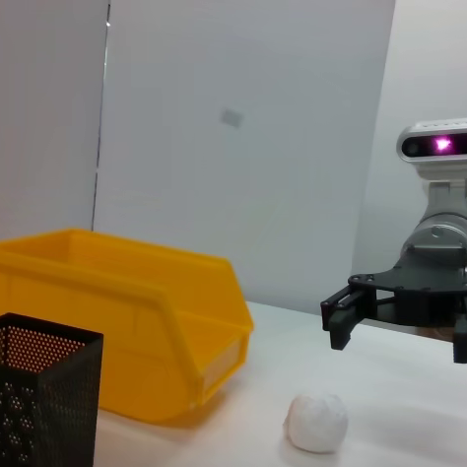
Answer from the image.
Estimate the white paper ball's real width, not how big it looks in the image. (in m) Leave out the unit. 0.049
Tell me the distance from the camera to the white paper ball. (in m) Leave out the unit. 0.478
